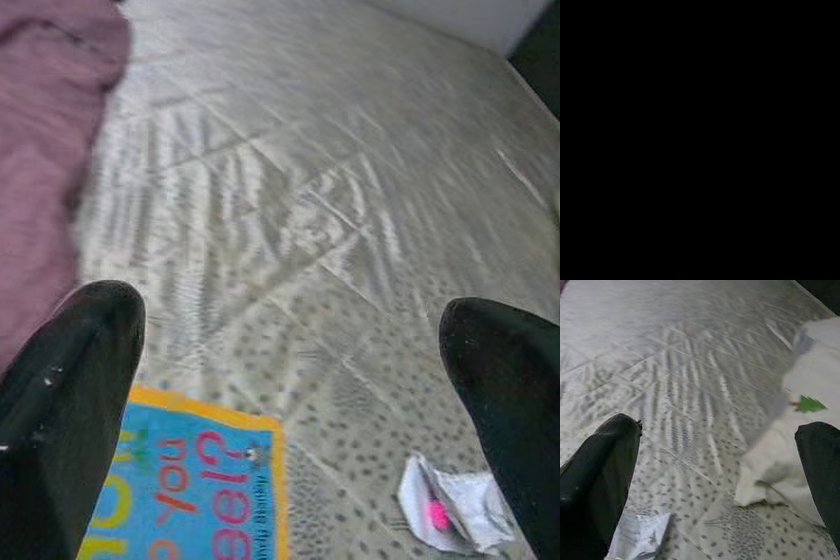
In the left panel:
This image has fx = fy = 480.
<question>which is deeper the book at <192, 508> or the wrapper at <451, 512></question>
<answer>the wrapper</answer>
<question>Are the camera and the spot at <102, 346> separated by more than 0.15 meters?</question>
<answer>no</answer>
